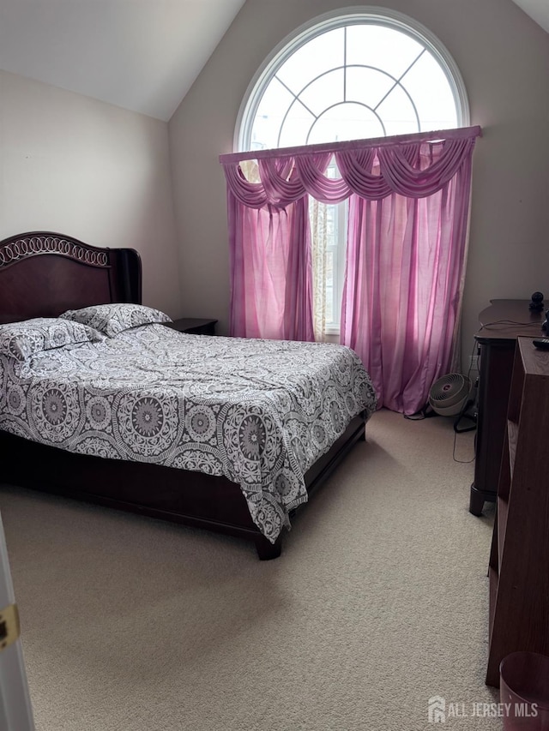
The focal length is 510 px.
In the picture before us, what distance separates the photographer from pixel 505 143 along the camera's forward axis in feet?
11.5

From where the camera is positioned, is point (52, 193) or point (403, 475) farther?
point (52, 193)

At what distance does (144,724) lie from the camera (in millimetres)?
1417

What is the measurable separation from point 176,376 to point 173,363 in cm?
33

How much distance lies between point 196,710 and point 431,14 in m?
4.25

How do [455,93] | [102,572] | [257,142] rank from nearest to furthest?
[102,572]
[455,93]
[257,142]

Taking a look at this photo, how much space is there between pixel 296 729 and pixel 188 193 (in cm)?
416

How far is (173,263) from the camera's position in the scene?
4.71m

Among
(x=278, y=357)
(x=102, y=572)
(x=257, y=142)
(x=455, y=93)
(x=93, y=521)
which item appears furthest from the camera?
(x=257, y=142)

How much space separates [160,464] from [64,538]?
582mm

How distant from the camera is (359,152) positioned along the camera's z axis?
375cm

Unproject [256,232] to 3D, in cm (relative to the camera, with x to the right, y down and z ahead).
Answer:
(-15, -111, 426)

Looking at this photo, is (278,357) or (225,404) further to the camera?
(278,357)

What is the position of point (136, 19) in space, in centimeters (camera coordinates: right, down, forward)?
(-94, -236, 347)

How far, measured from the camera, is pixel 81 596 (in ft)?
6.39

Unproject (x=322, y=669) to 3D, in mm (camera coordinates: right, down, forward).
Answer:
(150, 943, 1578)

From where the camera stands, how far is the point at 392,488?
108 inches

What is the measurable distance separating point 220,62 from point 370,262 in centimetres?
212

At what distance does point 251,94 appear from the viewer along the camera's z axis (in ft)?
13.7

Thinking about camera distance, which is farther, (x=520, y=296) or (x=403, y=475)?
(x=520, y=296)

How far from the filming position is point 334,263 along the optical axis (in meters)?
4.19

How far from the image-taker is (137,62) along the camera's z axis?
148 inches

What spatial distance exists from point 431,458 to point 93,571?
2.00m
